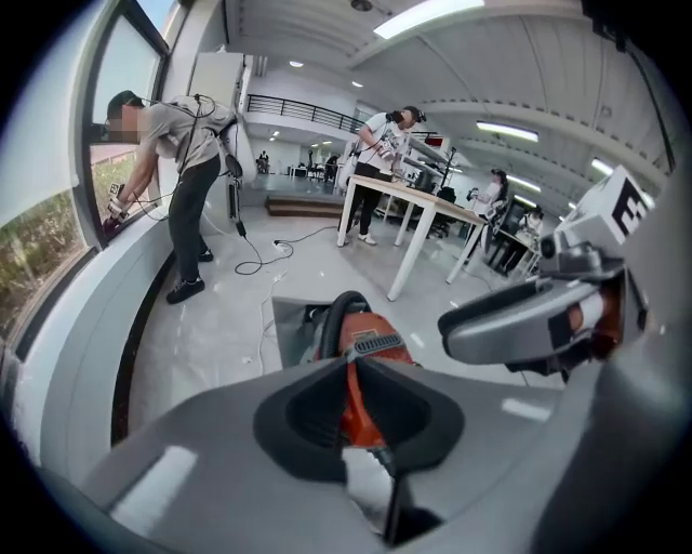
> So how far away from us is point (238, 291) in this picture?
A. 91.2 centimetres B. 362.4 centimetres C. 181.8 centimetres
A
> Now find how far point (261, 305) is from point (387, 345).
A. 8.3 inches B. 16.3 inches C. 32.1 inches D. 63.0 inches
C
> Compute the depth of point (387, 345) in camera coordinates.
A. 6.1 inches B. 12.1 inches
B
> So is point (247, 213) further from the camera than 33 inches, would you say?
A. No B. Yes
B
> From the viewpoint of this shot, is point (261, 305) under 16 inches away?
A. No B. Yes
A
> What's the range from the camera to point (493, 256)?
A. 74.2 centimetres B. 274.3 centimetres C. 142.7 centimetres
B
